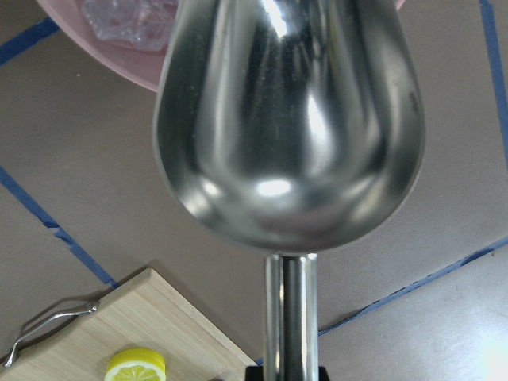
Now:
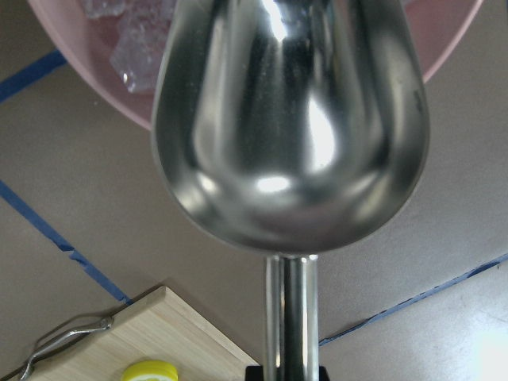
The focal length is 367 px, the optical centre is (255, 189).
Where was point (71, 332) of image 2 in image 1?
[56, 315]
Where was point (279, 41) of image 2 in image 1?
moved
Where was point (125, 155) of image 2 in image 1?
[108, 128]
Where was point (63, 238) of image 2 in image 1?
[49, 215]
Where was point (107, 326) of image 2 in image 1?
[92, 309]
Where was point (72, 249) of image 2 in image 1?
[58, 227]
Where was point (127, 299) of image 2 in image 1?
[113, 282]
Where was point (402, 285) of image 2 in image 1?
[394, 272]
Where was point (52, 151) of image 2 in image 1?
[37, 123]
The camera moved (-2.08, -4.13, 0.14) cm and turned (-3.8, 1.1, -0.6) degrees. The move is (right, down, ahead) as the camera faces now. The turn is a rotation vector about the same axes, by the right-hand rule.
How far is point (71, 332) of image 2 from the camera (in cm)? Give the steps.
Match in image 1: (56, 315)
Lens distortion: small
Without the rotation = (56, 315) rotated by (3.8, -1.1, 0.6) degrees = (50, 287)
Parallax in y = 287 - 332 = -45 px
Pixels from centre = 287 - 189 = 98 px
Depth = (focal length × move down - pixels from centre × move ahead) / parallax = (367 × (-4.13) - 98 × 0.14) / (-45) = (-1515.71 - 13.72) / (-45) = -1529.43 / (-45) = 34.0 cm
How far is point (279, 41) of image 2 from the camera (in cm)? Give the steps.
Match in image 1: it moved, so can't triangulate
Depth by eye ≈ 11.5 cm
